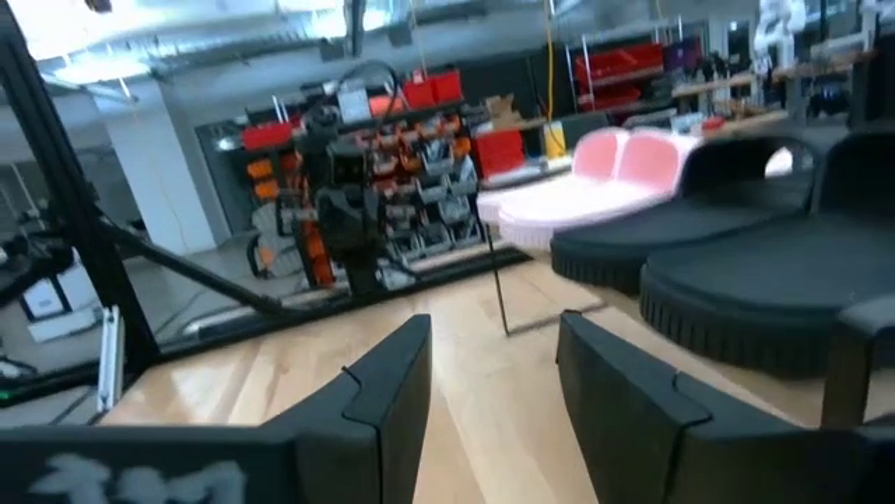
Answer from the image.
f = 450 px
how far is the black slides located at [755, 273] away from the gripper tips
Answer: 12.3 cm
